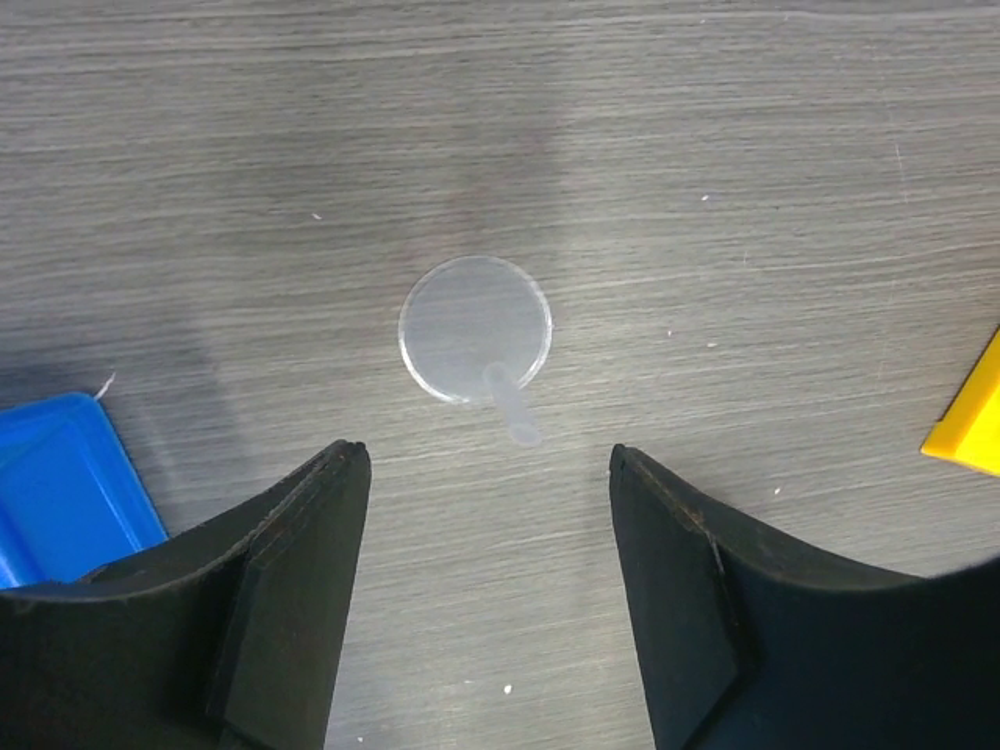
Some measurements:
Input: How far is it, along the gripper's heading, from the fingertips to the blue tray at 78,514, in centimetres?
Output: 1.7
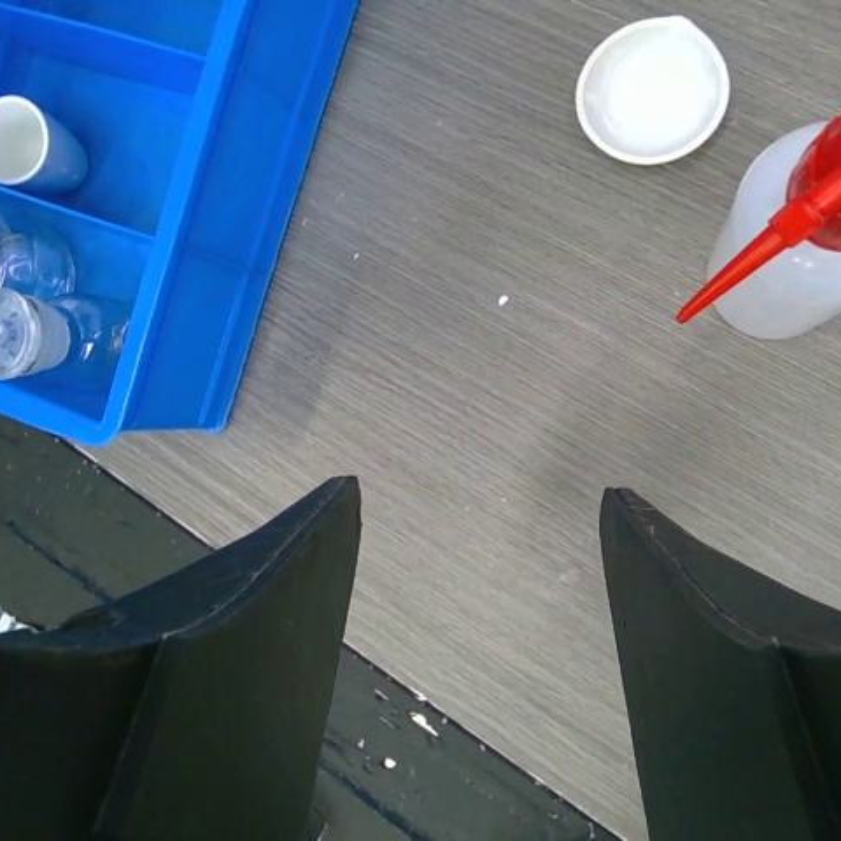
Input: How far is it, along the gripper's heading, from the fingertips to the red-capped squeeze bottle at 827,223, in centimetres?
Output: 7.7
